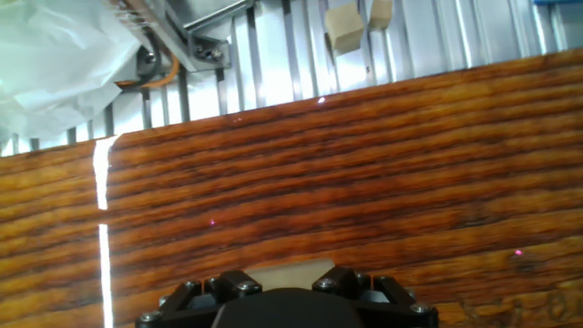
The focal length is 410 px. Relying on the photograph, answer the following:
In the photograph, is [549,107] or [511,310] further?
[549,107]

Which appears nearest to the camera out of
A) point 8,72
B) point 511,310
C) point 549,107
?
point 8,72

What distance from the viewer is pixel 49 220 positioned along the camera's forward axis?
407 millimetres

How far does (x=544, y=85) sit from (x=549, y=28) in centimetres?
6.2

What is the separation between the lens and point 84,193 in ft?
1.347

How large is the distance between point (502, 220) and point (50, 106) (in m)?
0.433

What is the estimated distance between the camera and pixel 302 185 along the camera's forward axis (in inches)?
15.99

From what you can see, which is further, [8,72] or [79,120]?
[79,120]

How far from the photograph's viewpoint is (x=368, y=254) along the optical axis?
0.395 m

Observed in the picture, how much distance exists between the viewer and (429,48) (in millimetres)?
424

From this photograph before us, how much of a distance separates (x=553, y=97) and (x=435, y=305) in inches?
9.32

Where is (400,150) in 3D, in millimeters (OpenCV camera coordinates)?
(105, -9, 409)

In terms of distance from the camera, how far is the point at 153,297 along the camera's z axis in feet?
1.293

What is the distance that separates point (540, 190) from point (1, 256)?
0.528 meters

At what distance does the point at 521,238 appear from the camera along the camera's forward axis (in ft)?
1.290

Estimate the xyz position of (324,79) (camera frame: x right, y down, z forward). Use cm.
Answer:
(3.1, -8.3, 42.2)

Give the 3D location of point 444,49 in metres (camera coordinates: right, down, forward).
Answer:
(0.154, -0.113, 0.424)

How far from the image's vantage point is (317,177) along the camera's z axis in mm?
407

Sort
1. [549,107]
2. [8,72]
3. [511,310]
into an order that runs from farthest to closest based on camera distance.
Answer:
[549,107] → [511,310] → [8,72]

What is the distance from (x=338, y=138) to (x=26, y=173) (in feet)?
1.032

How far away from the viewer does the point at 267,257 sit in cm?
39.7

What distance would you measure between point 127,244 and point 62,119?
136 mm

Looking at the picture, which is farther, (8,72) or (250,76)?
(250,76)
